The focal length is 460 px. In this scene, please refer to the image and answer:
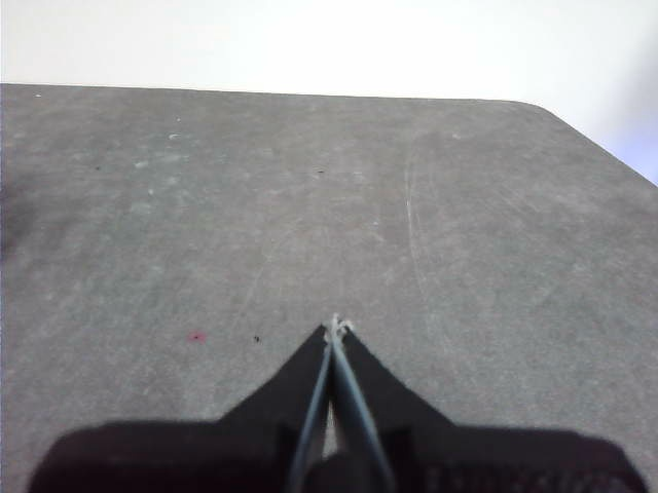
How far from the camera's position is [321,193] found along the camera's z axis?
463 mm

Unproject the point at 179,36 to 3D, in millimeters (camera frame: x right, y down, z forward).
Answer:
(-225, -298, 664)

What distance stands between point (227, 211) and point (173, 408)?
0.210m

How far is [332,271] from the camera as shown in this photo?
14.03 inches

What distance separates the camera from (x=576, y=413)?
10.38 inches

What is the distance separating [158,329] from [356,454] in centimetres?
23.4

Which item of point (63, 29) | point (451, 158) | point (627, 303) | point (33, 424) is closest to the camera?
point (33, 424)

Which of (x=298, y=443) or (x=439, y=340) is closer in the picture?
(x=298, y=443)

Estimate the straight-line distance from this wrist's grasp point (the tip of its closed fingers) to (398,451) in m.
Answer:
0.072

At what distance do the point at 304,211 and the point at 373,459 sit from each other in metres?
0.362

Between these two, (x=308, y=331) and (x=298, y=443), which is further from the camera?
(x=308, y=331)

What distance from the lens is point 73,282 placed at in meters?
0.324

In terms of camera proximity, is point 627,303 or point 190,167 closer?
point 627,303

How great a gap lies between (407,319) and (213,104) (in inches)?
19.11

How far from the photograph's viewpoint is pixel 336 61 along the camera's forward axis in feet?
2.307

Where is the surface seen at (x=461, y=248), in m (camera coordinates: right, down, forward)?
(0.106, 0.003, 0.397)

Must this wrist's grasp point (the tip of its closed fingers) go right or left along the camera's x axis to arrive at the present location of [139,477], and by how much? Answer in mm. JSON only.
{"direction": "left", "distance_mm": 22}

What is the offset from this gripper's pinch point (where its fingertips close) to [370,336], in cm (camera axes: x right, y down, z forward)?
(2.2, 3.4, 16.8)

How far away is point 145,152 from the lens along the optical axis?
0.509 meters

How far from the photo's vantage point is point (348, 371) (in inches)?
3.89

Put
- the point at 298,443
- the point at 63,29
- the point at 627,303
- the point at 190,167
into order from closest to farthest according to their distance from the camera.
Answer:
the point at 298,443 → the point at 627,303 → the point at 190,167 → the point at 63,29

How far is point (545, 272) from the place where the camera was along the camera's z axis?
0.375m

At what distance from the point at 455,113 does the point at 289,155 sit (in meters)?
0.311

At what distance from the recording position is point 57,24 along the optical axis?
2.103 ft

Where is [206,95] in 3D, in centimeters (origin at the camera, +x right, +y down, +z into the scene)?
(-19.6, -22.4, 69.4)

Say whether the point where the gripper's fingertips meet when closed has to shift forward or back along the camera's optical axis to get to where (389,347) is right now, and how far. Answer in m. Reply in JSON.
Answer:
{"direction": "forward", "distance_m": 0.161}
